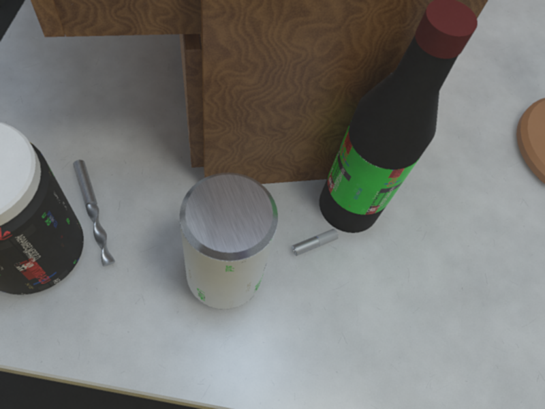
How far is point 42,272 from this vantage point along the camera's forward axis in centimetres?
37.7

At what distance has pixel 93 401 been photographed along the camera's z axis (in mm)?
1128

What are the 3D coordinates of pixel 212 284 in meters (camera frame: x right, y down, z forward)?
(-0.044, 0.059, 0.360)

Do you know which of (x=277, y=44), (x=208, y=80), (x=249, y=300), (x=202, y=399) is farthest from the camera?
(x=249, y=300)

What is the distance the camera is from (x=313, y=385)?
0.398 m

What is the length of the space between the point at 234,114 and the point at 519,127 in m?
0.342

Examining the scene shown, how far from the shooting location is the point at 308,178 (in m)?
0.483

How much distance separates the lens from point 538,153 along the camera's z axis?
0.514 metres

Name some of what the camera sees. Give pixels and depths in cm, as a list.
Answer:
- bottle [395, 121]: 33.0 cm
- can [227, 238]: 31.7 cm
- battery [315, 242]: 44.6 cm

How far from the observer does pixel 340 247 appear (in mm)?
458

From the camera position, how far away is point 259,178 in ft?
1.538

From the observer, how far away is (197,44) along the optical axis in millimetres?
336

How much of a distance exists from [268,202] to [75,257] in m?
0.184

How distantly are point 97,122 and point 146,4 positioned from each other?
22.2 centimetres

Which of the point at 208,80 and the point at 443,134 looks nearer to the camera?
the point at 208,80

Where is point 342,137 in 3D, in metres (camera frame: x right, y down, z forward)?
(0.061, -0.059, 0.427)

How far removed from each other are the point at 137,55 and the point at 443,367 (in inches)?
17.23

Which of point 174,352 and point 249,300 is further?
point 249,300
